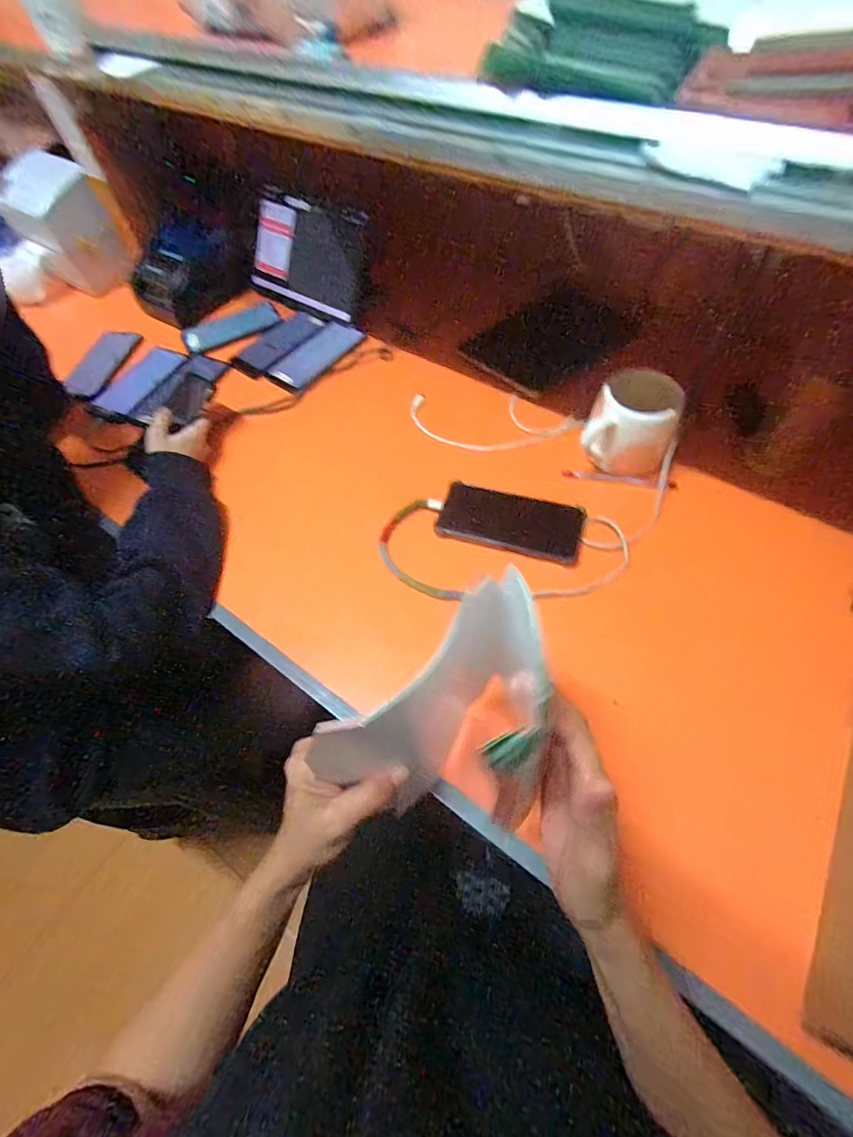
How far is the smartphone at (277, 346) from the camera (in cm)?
76.9
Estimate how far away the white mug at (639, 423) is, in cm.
56.2
